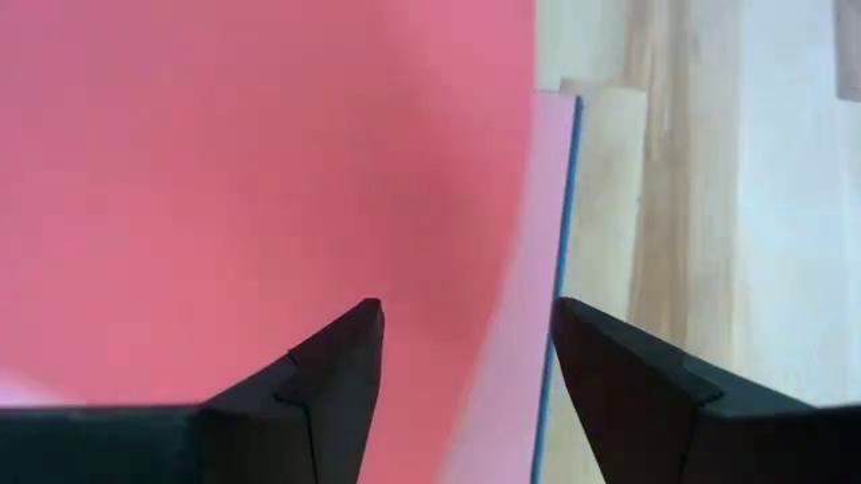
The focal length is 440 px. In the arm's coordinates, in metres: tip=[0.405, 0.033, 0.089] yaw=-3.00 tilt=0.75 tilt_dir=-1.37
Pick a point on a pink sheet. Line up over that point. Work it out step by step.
Pink sheet: at (518, 390)
Going straight down, the gripper lands at: (469, 364)
Offset right in the picture ≈ 0.020 m
Offset up in the picture ≈ -0.010 m
Picture right, in the arm's axes = (cos(yaw), sin(yaw)) = (cos(-3.00), sin(-3.00)) = (-0.990, -0.141)
Picture up, in the arm's axes = (-sin(yaw), cos(yaw)) = (0.141, -0.990)
Move = offset right × picture right + offset up × picture up = 0.020 × (-0.990, -0.141) + (-0.010) × (0.141, -0.990) = (-0.021, 0.007) m
Target = tip + move = (0.405, 0.033) + (-0.021, 0.007) = (0.384, 0.040) m
Distance to move = √((-0.021)² + 0.007²) = 0.022 m
Lined up before moving (within 0.02 m)? 0.022 ≥ 0.02, so no
